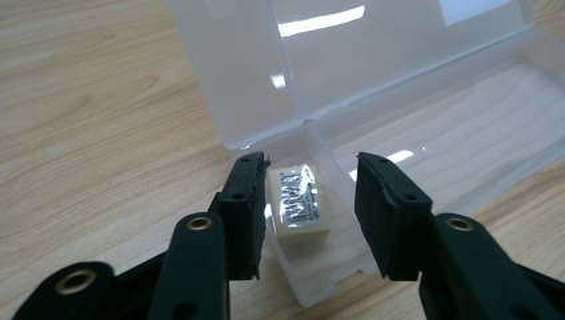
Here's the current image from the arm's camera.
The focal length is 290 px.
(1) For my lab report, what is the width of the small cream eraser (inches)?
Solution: 0.9 inches
